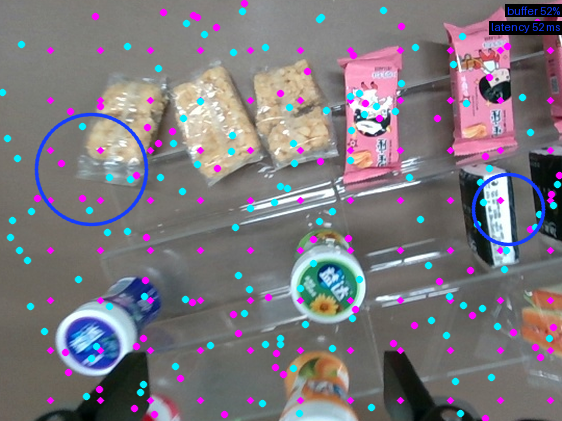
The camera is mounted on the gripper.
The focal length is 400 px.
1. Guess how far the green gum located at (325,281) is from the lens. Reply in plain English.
In camera coordinates, the green gum located at (325,281) has a depth of 0.291 meters.
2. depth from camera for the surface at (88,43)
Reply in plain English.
The estimated depth of the surface at (88,43) from the camera is 0.439 meters.
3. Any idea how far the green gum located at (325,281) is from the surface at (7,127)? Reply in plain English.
Taking depth into account, the green gum located at (325,281) and the surface at (7,127) are 0.407 meters apart.
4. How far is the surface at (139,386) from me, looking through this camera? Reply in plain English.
The range from the camera to the surface at (139,386) is 0.132 meters.
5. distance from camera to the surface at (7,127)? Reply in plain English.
The z-distance from the camera to the surface at (7,127) is 0.461 meters.
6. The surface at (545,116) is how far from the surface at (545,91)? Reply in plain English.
The distance from the surface at (545,91) to the surface at (545,116) is 0.027 meters.
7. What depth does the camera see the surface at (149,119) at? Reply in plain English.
The camera depth at the surface at (149,119) is 0.421 meters.
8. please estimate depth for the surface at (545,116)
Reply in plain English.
From the viewpoint of this photo, the surface at (545,116) is 0.412 meters away.
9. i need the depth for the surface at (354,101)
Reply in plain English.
The distance between the lens and the surface at (354,101) is 0.367 meters.
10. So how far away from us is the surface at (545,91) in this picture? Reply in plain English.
The surface at (545,91) appears at a camera distance of 0.410 meters.
